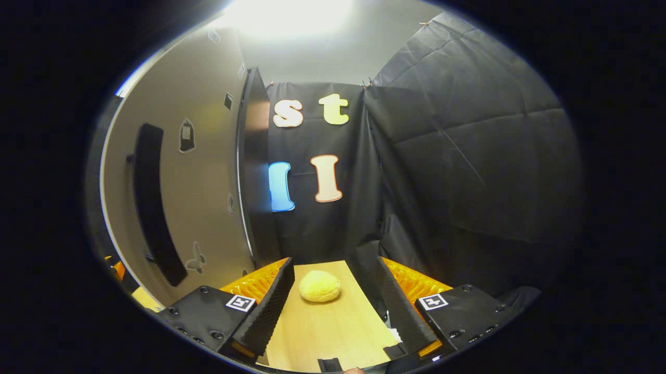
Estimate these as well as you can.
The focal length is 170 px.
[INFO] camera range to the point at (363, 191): 102.9cm
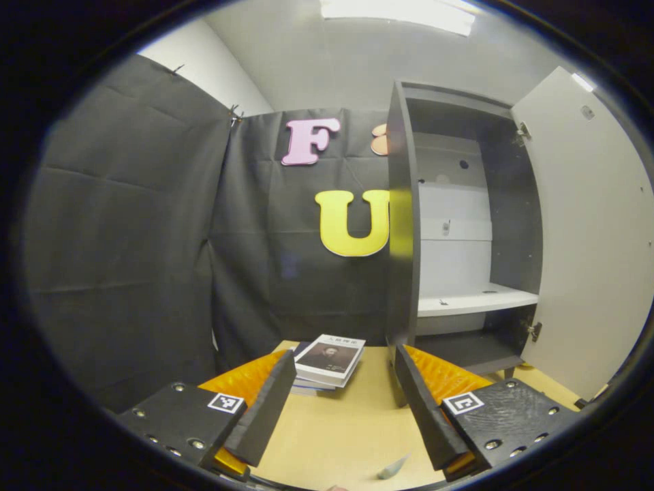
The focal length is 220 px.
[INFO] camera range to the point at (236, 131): 103.1cm
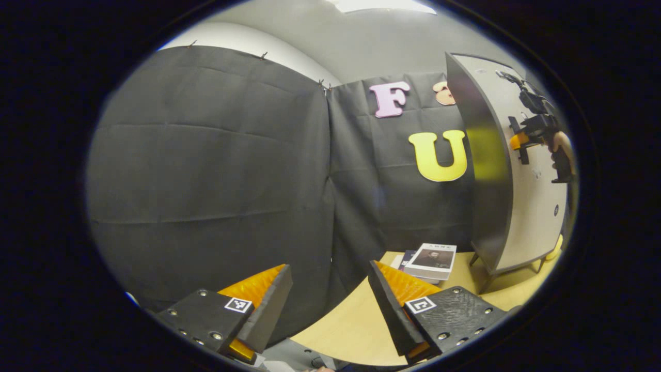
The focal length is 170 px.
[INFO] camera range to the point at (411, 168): 86.8cm
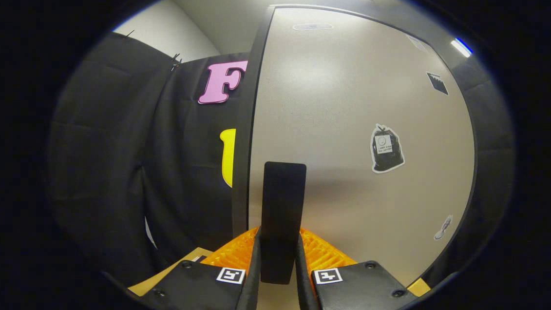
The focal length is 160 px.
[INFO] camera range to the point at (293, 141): 14.1cm
